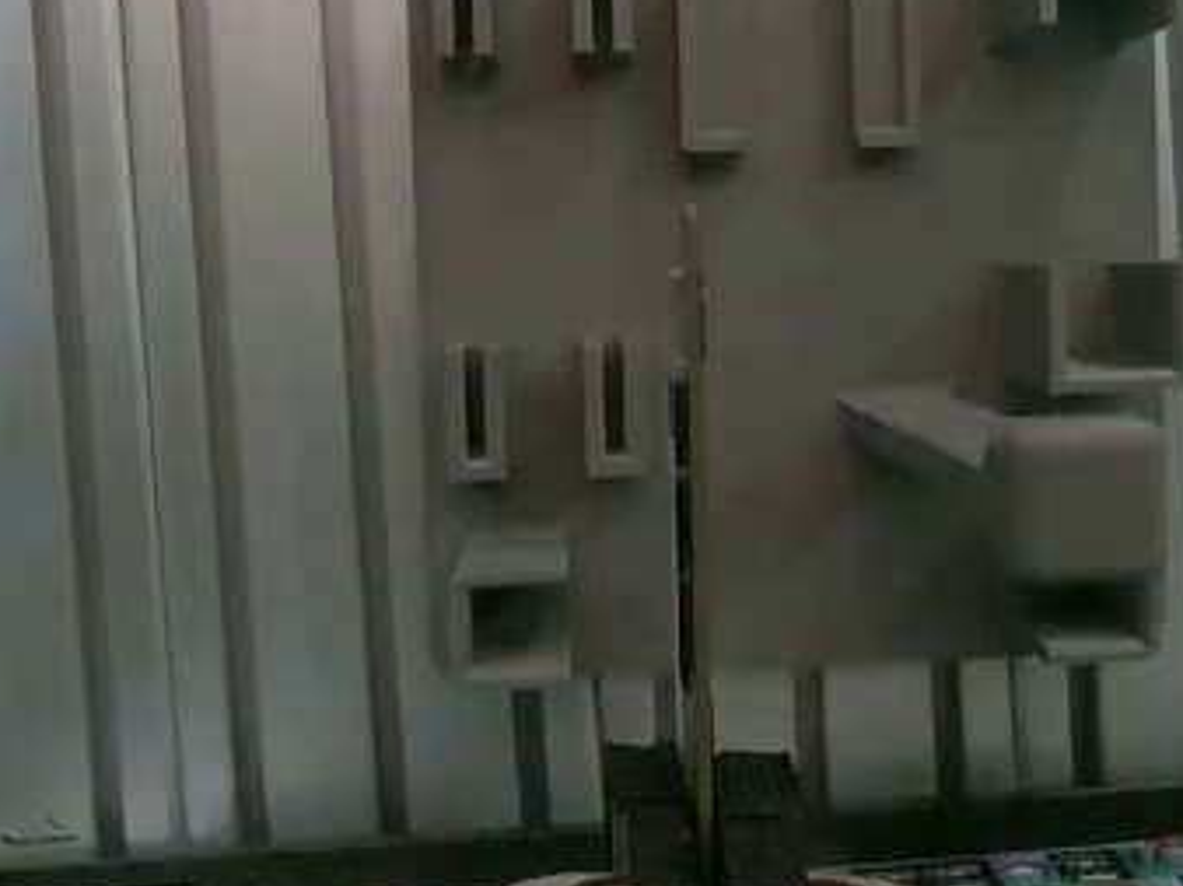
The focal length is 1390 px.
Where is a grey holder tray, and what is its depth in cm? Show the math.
Position in the image: (897, 82)
Endpoints: (420, 289), (1172, 265)
Size in pixels = sqrt((1172 - 420)^2 + (289 - 265)^2) = 752 px
Physical size: about 19.8 cm
Distance from the camera = focal length * physical size / size in pixels = 1390 * 19.8 / 752 = 36.6 cm
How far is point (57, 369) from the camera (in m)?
0.381
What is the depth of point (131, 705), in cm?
38.4
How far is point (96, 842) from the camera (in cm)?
38.4
